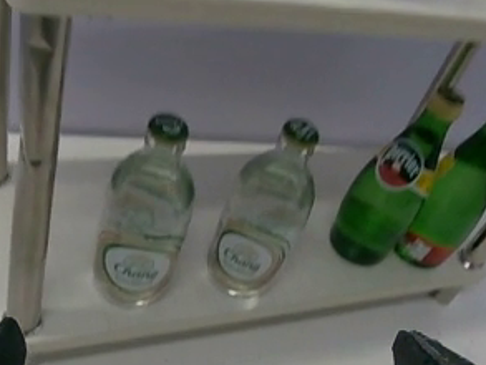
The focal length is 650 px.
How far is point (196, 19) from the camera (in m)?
0.316
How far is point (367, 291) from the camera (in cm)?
61.8
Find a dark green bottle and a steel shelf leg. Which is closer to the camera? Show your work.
Dark green bottle: at (383, 201), depth ≈ 57.3 cm
Steel shelf leg: at (43, 35), depth ≈ 30.6 cm
Depths: 30.6 < 57.3
Closer: steel shelf leg
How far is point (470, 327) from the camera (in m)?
0.717
